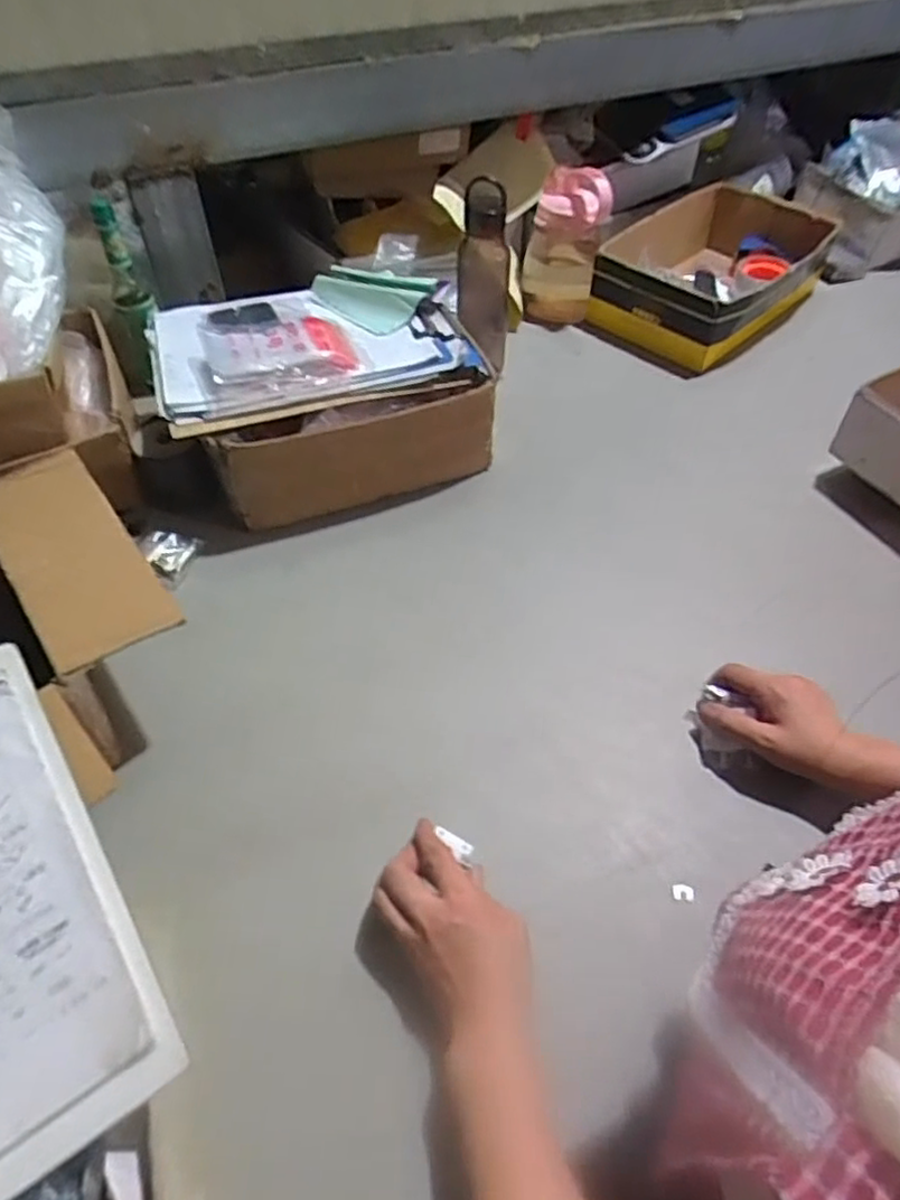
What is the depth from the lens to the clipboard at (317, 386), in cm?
80.7
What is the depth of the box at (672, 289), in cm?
111.7
